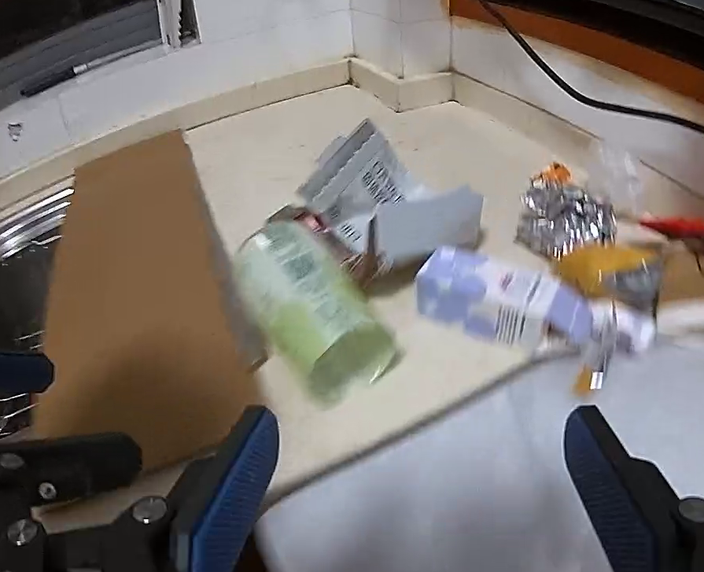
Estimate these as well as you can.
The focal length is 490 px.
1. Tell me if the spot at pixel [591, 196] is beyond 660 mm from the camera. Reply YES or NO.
NO
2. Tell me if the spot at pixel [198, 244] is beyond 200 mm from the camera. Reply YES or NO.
YES
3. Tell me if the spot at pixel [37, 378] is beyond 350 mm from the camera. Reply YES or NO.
NO
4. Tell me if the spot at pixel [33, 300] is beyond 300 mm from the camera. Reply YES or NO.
YES
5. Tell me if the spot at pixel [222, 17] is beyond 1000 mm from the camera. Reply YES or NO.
NO
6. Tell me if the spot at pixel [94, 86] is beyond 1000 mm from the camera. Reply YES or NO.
NO
